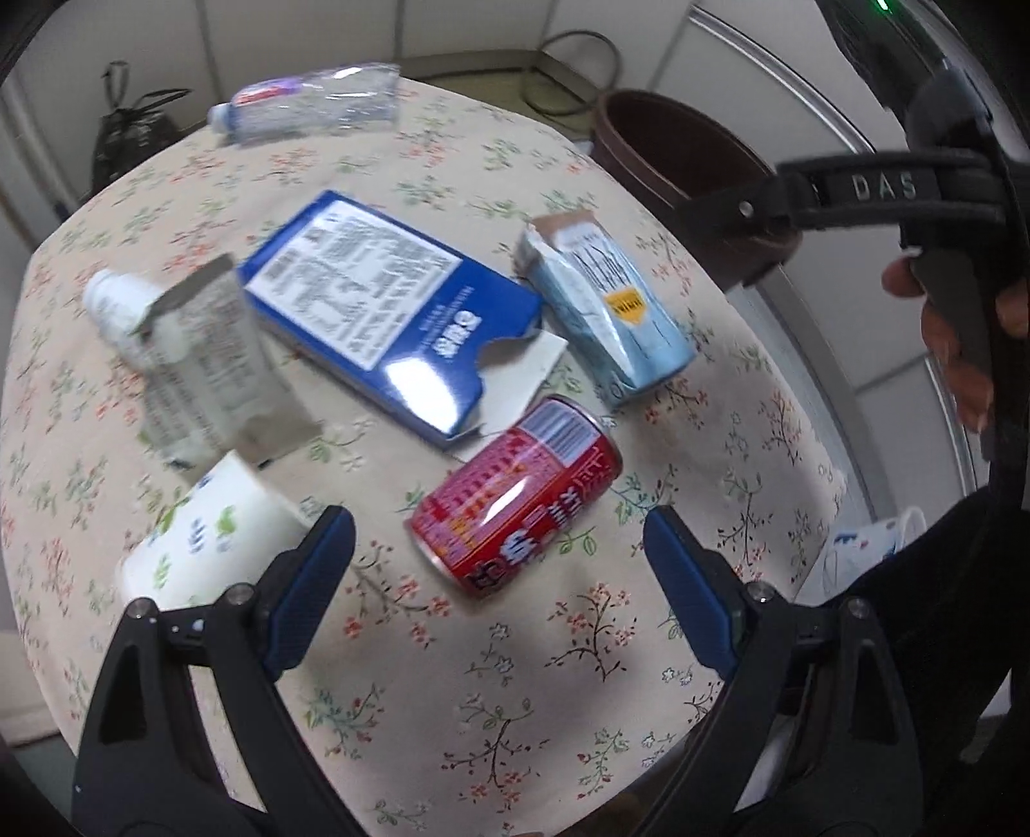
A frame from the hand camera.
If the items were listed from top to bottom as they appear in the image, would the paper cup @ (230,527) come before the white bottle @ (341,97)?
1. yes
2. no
2
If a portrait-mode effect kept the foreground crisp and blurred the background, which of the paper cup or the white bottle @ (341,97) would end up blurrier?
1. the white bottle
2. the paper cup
1
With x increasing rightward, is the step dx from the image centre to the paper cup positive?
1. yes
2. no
2
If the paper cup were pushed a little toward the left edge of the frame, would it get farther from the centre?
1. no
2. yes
2
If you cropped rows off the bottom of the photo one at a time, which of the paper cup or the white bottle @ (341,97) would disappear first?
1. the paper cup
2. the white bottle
1
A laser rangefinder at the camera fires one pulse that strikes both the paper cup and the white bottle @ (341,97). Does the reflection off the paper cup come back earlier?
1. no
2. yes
2
